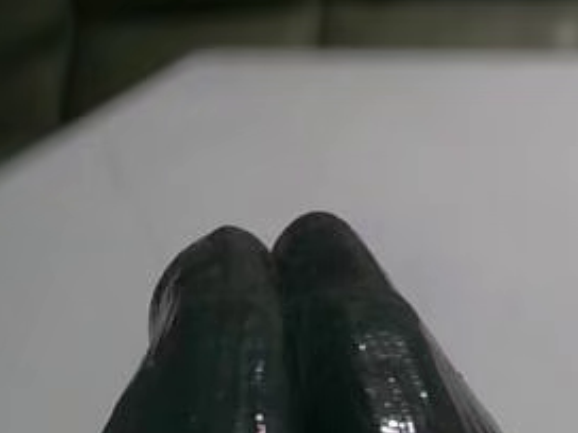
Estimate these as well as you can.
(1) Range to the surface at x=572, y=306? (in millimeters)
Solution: 349 millimeters
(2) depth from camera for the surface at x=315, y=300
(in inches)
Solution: 3.1 inches
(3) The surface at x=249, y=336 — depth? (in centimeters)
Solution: 7.0 centimeters
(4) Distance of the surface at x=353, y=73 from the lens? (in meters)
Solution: 0.821 meters
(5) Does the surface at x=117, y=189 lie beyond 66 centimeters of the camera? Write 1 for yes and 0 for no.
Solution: 0
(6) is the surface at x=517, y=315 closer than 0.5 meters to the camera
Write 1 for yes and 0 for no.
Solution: 1
